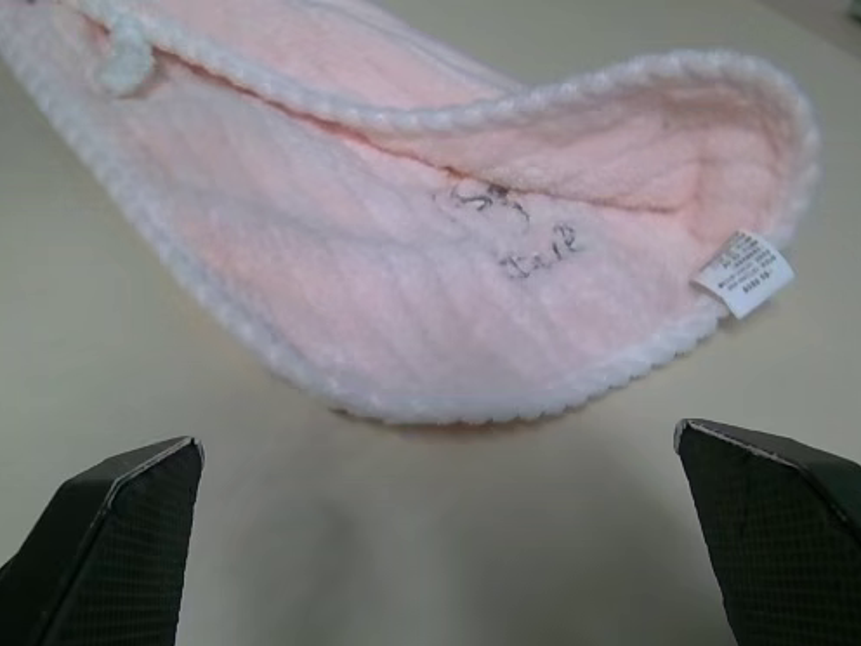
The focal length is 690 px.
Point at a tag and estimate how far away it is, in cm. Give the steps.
Position in the image: (742, 271)
Opposite edges: (720, 302), (771, 247)
Size in the image = sqrt((771 - 720)^2 + (302 - 247)^2) = 75 px
Actual size ≈ 2.3 cm
Distance = focal length * actual size / size in the image = 690 * 2.3 / 75 = 21.2 cm
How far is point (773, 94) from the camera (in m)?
0.184
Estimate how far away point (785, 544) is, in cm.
7.6
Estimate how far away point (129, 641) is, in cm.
7.3
